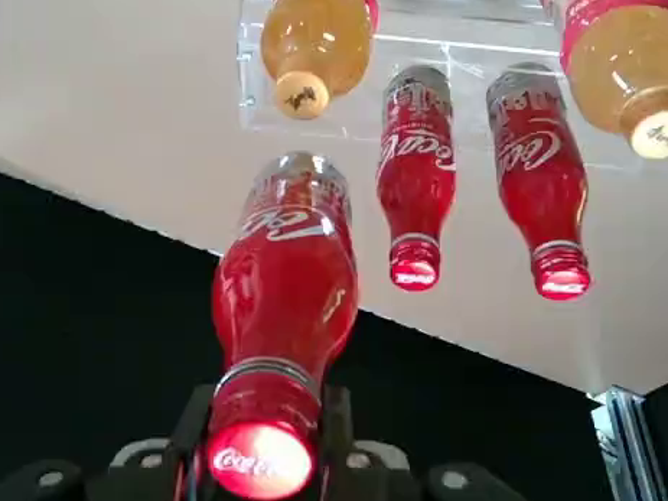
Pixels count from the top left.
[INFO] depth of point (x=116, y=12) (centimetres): 57.5
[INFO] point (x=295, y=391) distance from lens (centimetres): 13.1
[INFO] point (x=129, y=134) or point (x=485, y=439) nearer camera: point (x=129, y=134)
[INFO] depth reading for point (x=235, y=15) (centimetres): 56.6
